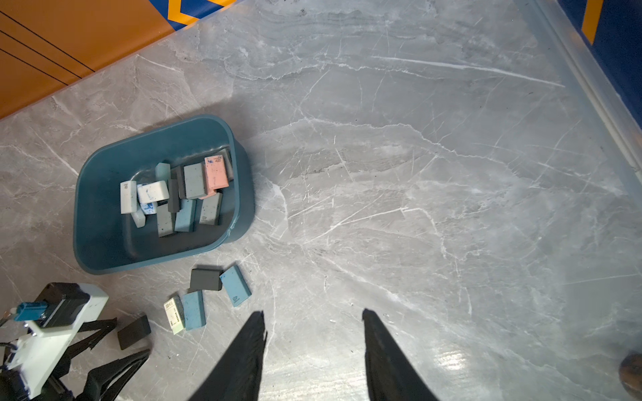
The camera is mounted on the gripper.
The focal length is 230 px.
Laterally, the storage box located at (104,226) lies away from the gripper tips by 31 centimeters to the left.
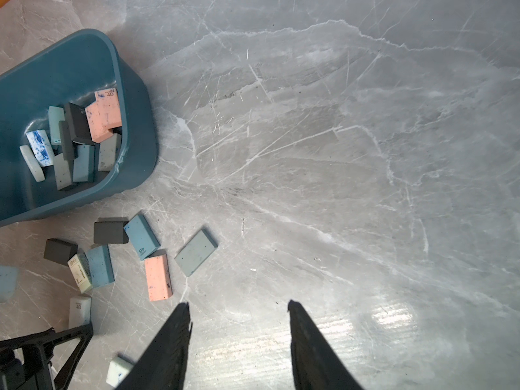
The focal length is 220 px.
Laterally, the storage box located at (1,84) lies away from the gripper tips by 29 centimeters to the left.
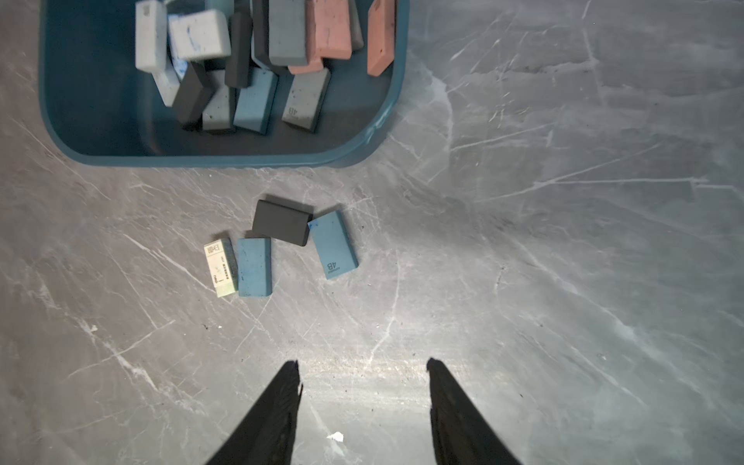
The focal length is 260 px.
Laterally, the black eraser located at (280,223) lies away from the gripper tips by 7 centimeters to the left.
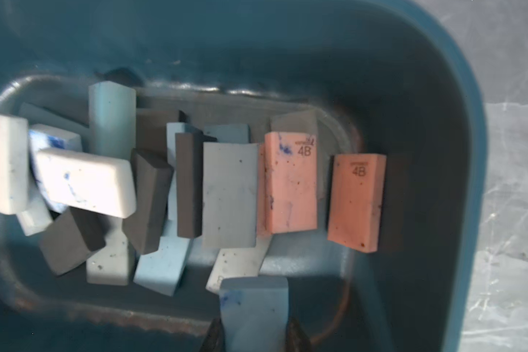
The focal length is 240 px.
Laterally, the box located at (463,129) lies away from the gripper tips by 6 centimeters to the right.
